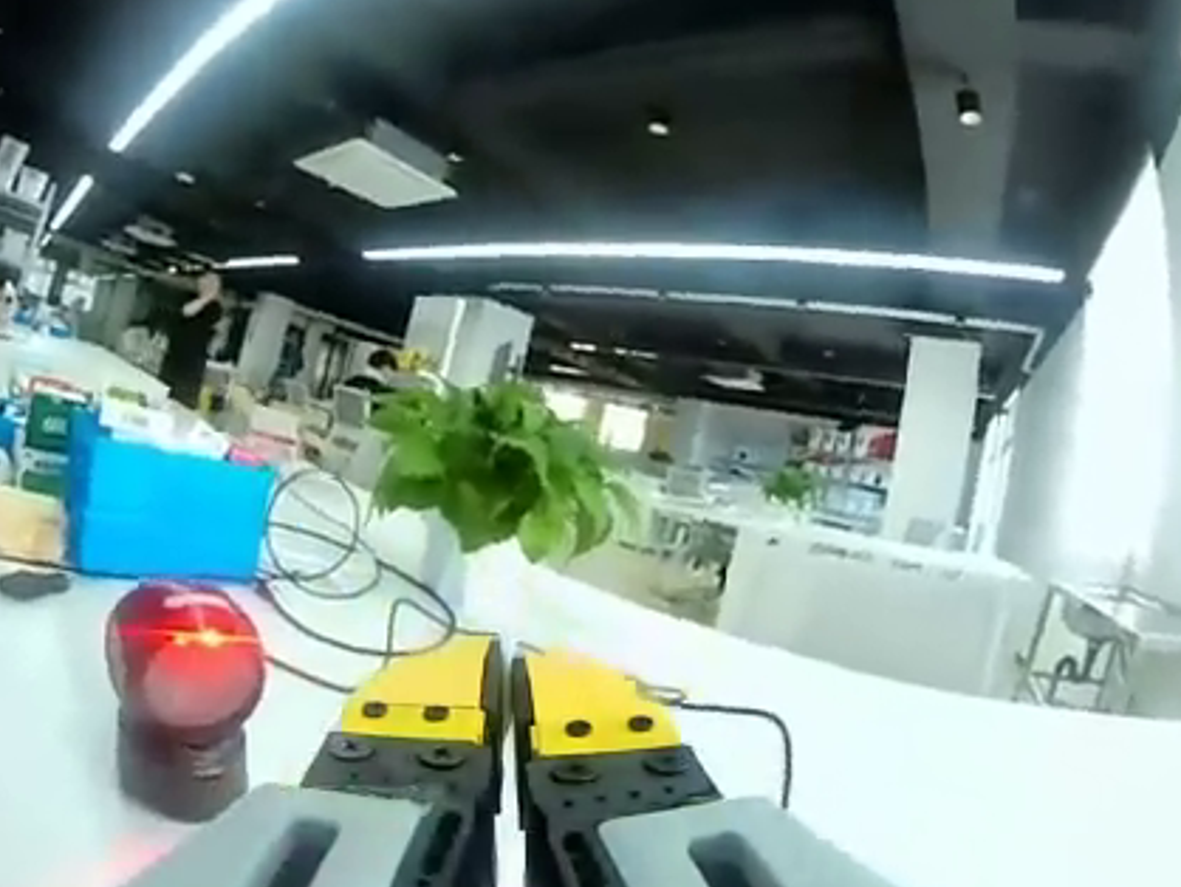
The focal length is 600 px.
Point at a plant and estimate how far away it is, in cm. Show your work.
Position in the image: (484, 456)
Endpoints: (379, 476), (613, 468)
Span in pixels = √((613 - 379)² + (476 - 468)²) = 234 px
Real span ≈ 29.8 cm
Depth = focal length · real span / span in pixels = 600 · 29.8 / 234 = 76.4 cm
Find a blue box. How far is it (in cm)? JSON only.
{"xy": [151, 512], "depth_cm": 50.1}
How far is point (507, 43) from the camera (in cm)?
262.0
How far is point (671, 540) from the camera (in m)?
4.107
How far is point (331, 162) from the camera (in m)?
3.910
